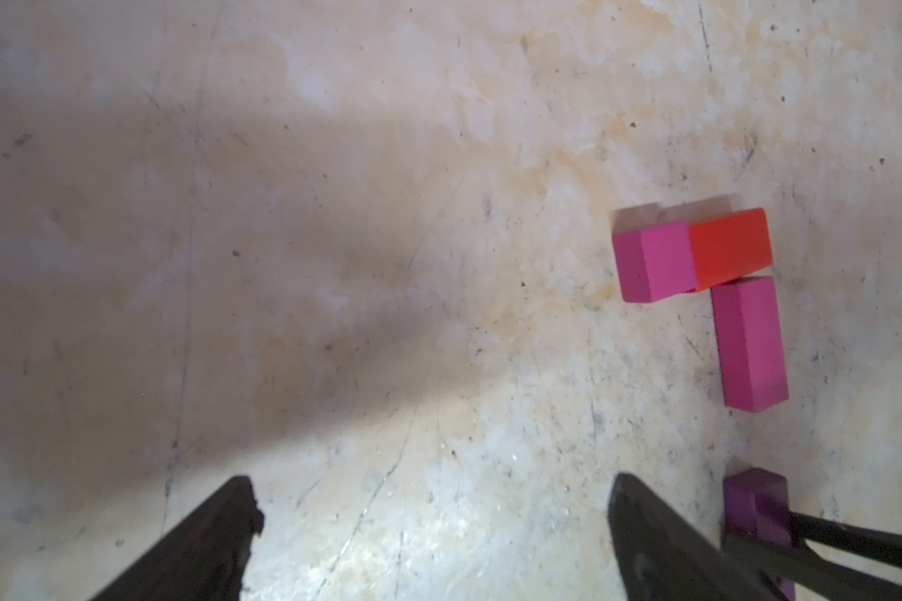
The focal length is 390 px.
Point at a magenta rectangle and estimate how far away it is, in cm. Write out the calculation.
Pixel: (752, 346)
Opposite edges: (741, 278), (758, 411)
Span in the image = √((758 − 741)² + (411 − 278)²) = 134 px
Real span ≈ 6.3 cm
Distance from the camera = focal length × real span ÷ span in the image = 390 × 6.3 ÷ 134 = 18.3 cm
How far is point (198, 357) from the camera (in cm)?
11.7
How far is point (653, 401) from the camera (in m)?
0.186
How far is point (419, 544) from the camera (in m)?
0.140
